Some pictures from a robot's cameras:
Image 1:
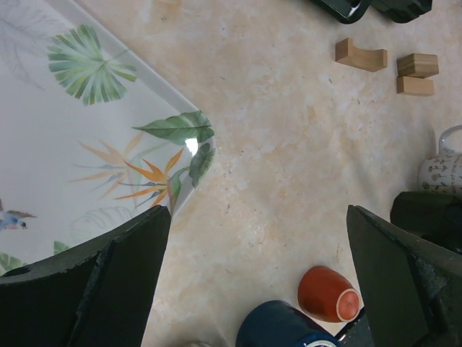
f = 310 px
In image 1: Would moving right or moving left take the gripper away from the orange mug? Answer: left
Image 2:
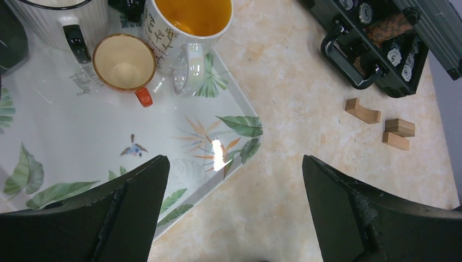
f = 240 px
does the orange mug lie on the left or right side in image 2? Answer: left
